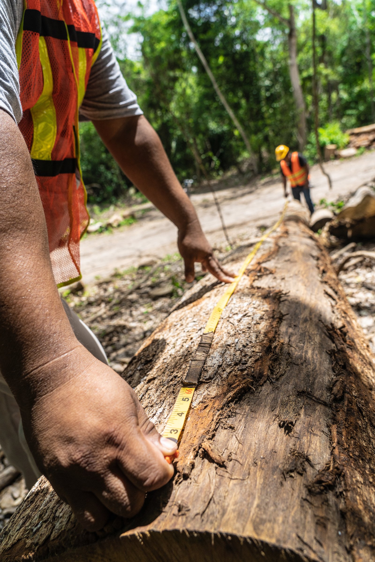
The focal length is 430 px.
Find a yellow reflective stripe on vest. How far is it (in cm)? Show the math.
Position in the image: (44, 112)
Edges: (43, 159), (44, 38)
Size in the image = sqrt((44 - 43)^2 + (159 - 38)^2) = 121 px
Real size ≈ 26.0 cm
Depth = focal length * real size / size in the image = 430 * 26.0 / 121 = 92.4 cm
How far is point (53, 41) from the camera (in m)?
0.88
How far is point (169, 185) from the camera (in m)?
1.20
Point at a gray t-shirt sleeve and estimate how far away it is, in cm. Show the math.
Position in the image: (107, 89)
Edges: (103, 29), (110, 118)
Size in the image = sqrt((110 - 103)^2 + (118 - 29)^2) = 89 px
Real size ≈ 23.7 cm
Depth = focal length * real size / size in the image = 430 * 23.7 / 89 = 114.5 cm
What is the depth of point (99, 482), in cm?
58.6
